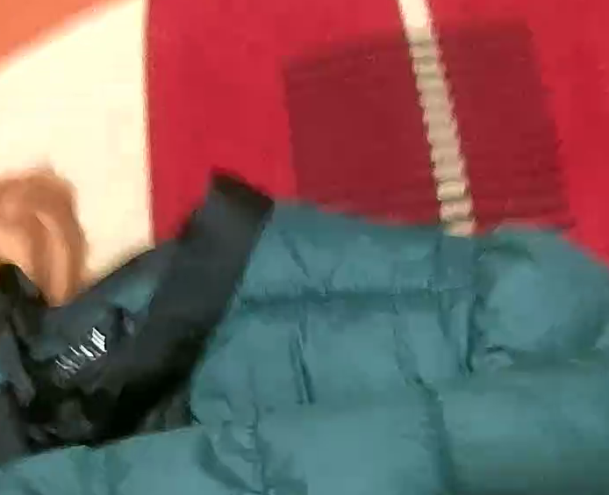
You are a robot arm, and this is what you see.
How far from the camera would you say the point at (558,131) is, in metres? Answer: 0.205 m
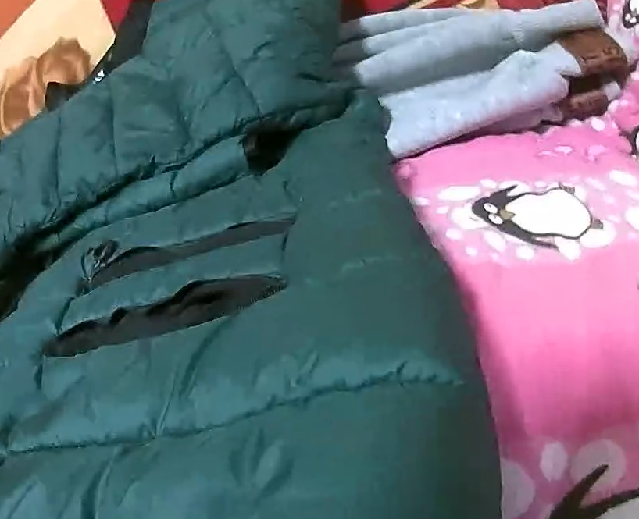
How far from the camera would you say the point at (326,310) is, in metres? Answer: 0.123 m
